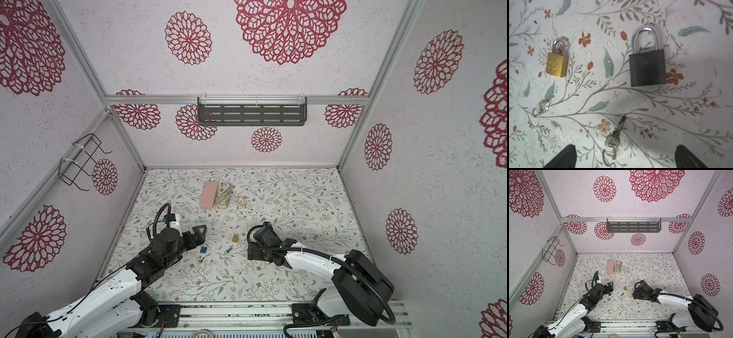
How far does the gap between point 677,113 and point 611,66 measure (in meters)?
0.079

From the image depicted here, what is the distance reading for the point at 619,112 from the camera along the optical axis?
0.123 meters

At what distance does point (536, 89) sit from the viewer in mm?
168

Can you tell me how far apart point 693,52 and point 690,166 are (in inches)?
3.22

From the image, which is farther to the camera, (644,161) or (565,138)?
(565,138)

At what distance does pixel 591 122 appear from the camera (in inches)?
5.37

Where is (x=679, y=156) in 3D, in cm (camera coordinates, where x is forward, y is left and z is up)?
(8.5, -4.6, -5.3)

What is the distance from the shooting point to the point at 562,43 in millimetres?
140

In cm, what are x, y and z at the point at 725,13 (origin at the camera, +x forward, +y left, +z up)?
(8.7, -8.3, 5.2)

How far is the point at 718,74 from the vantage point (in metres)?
0.090

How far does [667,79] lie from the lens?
104 mm

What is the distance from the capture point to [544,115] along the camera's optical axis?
16.4 cm

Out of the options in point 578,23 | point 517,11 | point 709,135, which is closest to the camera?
point 709,135

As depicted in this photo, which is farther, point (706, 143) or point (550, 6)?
point (550, 6)

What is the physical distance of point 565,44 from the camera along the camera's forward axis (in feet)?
0.463

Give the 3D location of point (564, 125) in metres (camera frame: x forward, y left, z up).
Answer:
(0.152, 0.074, -0.051)

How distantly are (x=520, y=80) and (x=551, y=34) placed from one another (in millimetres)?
88

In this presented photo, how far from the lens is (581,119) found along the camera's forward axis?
0.142m

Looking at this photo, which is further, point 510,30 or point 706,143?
point 510,30

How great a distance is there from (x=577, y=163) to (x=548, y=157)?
0.052 metres

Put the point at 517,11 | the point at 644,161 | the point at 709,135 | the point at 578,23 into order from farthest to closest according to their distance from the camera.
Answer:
1. the point at 517,11
2. the point at 578,23
3. the point at 644,161
4. the point at 709,135

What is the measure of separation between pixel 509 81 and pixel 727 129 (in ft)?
0.939

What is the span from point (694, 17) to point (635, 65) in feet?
0.204
